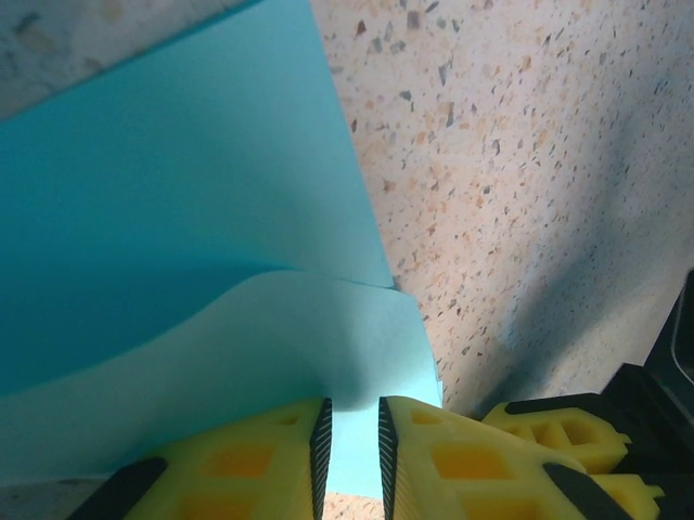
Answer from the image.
which is deeper the paper at x=185, y=206 or the spot at pixel x=567, y=245
The spot at pixel x=567, y=245 is the farther one.
For this image, determine the depth of the spot at pixel x=213, y=69.
It's about 2.0 inches away.
How much is the distance from the paper at x=185, y=206 to the spot at pixel x=453, y=335?
I get 3.6 inches.
Compare the spot at pixel x=608, y=339 with the spot at pixel x=453, y=335: which one is closer to the camera?
The spot at pixel x=453, y=335, it seems.
depth from camera for the spot at pixel x=553, y=386
About 9.3 inches from the camera.
How long would a straight line from the spot at pixel x=567, y=245 to the spot at pixel x=553, y=386 be?
~4.4 inches
How far is the spot at pixel x=77, y=492 from me, looking through this camera?
2.4 inches.
What's the distance between the spot at pixel x=213, y=69 and the spot at pixel x=77, y=492?
About 2.4 inches, straight-line.
